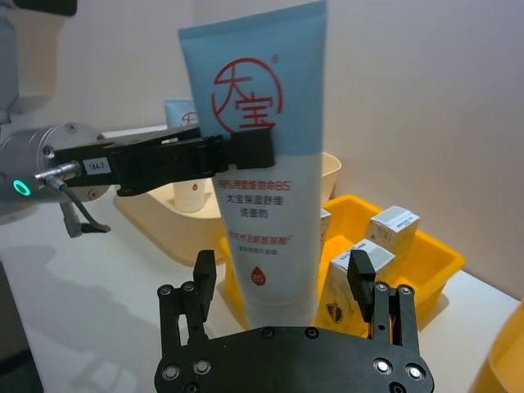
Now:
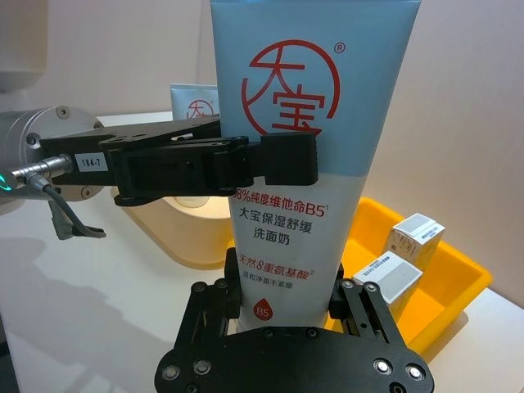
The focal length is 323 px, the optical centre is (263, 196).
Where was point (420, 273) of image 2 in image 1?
[393, 256]
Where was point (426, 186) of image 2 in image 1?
[407, 181]
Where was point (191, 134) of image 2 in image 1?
[177, 138]
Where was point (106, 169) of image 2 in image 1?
[109, 170]
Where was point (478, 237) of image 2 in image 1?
[456, 226]
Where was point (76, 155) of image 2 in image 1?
[84, 161]
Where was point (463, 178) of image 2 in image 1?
[439, 172]
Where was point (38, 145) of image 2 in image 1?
[53, 155]
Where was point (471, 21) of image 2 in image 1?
[433, 29]
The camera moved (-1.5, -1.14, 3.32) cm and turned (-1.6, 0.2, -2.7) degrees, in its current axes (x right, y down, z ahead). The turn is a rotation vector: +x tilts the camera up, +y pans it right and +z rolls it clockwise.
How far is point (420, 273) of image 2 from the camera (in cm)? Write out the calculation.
Match in image 1: (393, 256)
Lens distortion: small
Corrected for the turn = (393, 256) rotated by (1.6, -0.2, 2.7) degrees = (388, 253)
Parallax in x = 388 - 420 = -32 px
Pixels from centre = 388 - 263 = 125 px
Depth = (focal length · move right - pixels from centre · move ahead) / parallax = (323 · (-1.5) - 125 · 3.32) / (-32) = (-484.5 - 415) / (-32) = -899.5 / (-32) = 28.1 cm
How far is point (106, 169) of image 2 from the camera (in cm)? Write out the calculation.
Match in image 1: (109, 170)
Lens distortion: small
Corrected for the turn = (109, 170) rotated by (1.6, -0.2, 2.7) degrees = (109, 154)
Parallax in y = 154 - 169 = -15 px
Pixels from centre = 154 - 196 = -42 px
Depth = (focal length · move down - pixels from centre · move ahead) / parallax = (323 · (-1.14) - (-42) · 3.32) / (-15) = (-368.22 - (-139.44)) / (-15) = -228.78 / (-15) = 15.3 cm
